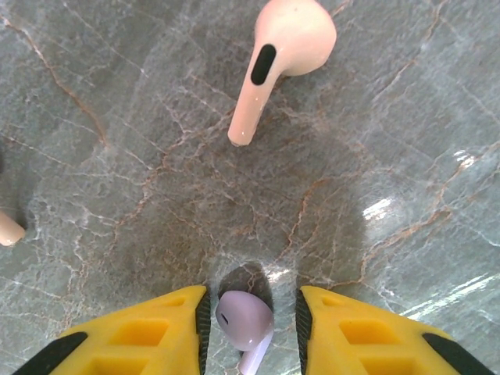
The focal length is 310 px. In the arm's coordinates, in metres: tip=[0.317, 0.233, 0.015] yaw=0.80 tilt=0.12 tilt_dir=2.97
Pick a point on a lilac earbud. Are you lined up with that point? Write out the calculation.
Lilac earbud: pixel (244, 319)
Spot straight below the gripper: (254, 299)
Error right in the image ≈ -0.003 m
Error up in the image ≈ 0.000 m
Image right, in the arm's axes = (cos(yaw), sin(yaw)) = (cos(0.80), sin(0.80)) = (0.697, 0.717)
Image up, in the arm's axes = (-sin(yaw), cos(yaw)) = (-0.717, 0.697)
Move = error right * image right + error up * image up = -0.003 * (0.697, 0.717) + 0.000 * (-0.717, 0.697) = (-0.002, -0.002) m
Target = tip + move = (0.317, 0.233) + (-0.002, -0.002) = (0.315, 0.231) m
Length of the move = sqrt((-0.002)^2 + (-0.002)^2) = 0.003 m
Lined up (within 0.02 m)? 0.003 < 0.02, so yes
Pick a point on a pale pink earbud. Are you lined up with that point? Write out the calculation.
Pale pink earbud: pixel (277, 55)
Spot straight below the gripper: (254, 299)
Error right in the image ≈ 0.005 m
Error up in the image ≈ 0.068 m
Image right, in the arm's axes = (cos(yaw), sin(yaw)) = (cos(0.80), sin(0.80)) = (0.697, 0.717)
Image up, in the arm's axes = (-sin(yaw), cos(yaw)) = (-0.717, 0.697)
Move = error right * image right + error up * image up = 0.005 * (0.697, 0.717) + 0.068 * (-0.717, 0.697) = (-0.045, 0.051) m
Target = tip + move = (0.317, 0.233) + (-0.045, 0.051) = (0.272, 0.284) m
Length of the move = sqrt((-0.045)^2 + 0.051^2) = 0.068 m
Lined up (within 0.02 m)? 0.068 >= 0.02, so no
